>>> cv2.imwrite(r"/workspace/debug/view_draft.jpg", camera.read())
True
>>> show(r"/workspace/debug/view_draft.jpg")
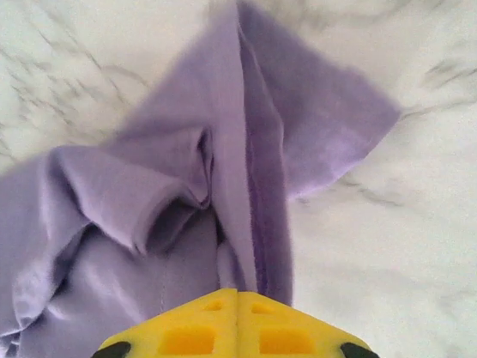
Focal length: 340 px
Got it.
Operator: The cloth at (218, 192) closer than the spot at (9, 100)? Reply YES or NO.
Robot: YES
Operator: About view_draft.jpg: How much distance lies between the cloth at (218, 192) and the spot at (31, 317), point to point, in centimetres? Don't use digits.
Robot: fourteen centimetres
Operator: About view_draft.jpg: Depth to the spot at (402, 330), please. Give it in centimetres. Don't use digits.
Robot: seventeen centimetres
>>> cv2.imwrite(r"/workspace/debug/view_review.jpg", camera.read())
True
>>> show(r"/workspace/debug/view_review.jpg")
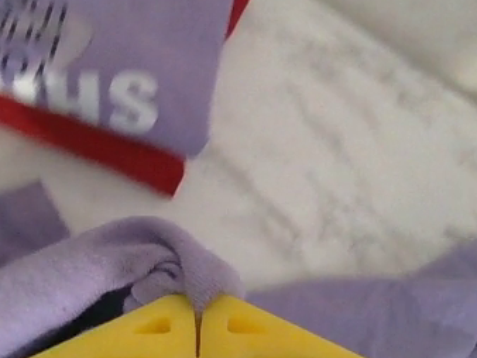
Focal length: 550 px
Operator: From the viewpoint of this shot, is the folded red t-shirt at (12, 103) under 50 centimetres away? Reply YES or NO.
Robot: YES
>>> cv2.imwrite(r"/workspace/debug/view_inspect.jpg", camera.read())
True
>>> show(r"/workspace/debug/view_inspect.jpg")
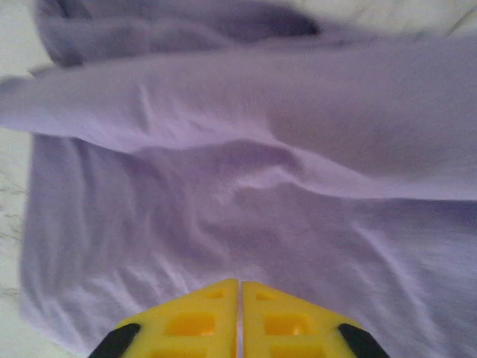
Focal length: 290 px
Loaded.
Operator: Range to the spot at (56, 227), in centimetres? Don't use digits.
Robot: seventeen centimetres
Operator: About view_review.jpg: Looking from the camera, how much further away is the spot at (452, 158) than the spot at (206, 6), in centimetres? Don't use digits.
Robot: twenty centimetres
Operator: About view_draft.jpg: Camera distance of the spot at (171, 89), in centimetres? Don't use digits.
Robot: nineteen centimetres
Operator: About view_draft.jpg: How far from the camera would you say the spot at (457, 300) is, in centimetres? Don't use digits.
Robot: sixteen centimetres
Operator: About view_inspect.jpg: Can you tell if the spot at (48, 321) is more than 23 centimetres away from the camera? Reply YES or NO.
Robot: NO
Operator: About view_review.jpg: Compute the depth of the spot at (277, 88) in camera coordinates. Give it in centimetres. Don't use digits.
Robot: forty-six centimetres
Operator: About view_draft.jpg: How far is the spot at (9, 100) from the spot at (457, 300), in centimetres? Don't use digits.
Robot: twenty-nine centimetres
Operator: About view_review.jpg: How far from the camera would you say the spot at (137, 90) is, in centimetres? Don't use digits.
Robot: thirty centimetres
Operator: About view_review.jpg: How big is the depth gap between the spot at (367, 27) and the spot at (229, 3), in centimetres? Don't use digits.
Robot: eighteen centimetres
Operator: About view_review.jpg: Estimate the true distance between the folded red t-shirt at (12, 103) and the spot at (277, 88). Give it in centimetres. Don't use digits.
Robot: twenty-three centimetres
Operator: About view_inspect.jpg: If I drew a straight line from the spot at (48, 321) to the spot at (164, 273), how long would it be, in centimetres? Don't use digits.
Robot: nine centimetres
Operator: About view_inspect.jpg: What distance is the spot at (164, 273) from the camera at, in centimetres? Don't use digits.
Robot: fourteen centimetres
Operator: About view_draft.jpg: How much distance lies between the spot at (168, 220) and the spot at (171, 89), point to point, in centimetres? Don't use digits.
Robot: eight centimetres
